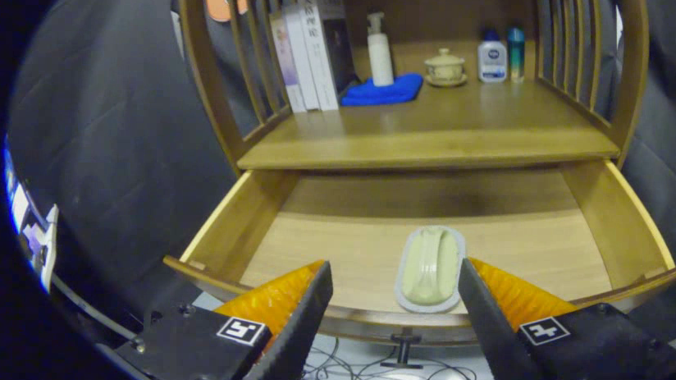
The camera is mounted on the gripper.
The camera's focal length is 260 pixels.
- Tell me if the surface at 198,149 is nearer to the camera than 20 inches.
- nope
- Tell me the distance from the viewpoint to the surface at 268,130. Give it in inches. A rough figure will do.
- 18 inches
- What's the camera's distance to the surface at 344,29, in inches? A rough figure will do.
- 18 inches
